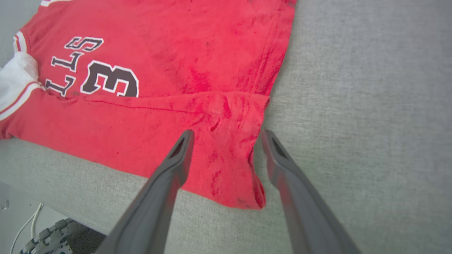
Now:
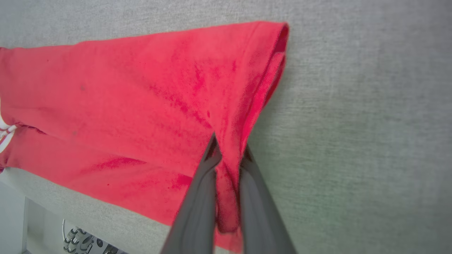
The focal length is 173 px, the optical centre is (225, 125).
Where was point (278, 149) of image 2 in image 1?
[284, 112]
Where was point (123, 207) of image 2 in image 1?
[129, 172]
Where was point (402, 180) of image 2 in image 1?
[375, 135]
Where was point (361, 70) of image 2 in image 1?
[340, 62]
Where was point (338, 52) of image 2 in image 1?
[325, 50]
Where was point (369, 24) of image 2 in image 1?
[345, 36]
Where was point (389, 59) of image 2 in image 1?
[358, 56]
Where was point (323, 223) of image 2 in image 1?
[319, 172]
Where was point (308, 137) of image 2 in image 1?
[306, 104]
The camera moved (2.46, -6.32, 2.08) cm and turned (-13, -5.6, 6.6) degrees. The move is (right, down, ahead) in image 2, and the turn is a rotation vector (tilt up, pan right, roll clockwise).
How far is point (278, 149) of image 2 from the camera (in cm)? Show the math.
Match in image 1: (284, 112)
Lens distortion: small
Corrected for the turn = (284, 112) rotated by (13, 5.6, -6.6) degrees = (303, 61)
Disparity in y = 61 - 149 = -88 px
Pixels from centre = 61 - 125 = -64 px
Depth = (focal length * move down - pixels from centre * move ahead) / disparity = (173 * (-6.32) - (-64) * 2.08) / (-88) = (-1093.36 - (-133.12)) / (-88) = -960.24 / (-88) = 10.9 cm
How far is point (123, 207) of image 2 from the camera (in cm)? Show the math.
Match in image 1: (129, 172)
Lens distortion: small
Corrected for the turn = (129, 172) rotated by (13, 5.6, -6.6) degrees = (157, 139)
Disparity in y = 139 - 207 = -68 px
Pixels from centre = 139 - 125 = 14 px
Depth = (focal length * move down - pixels from centre * move ahead) / disparity = (173 * (-6.32) - 14 * 2.08) / (-68) = (-1093.36 - 29.12) / (-68) = -1122.48 / (-68) = 16.5 cm
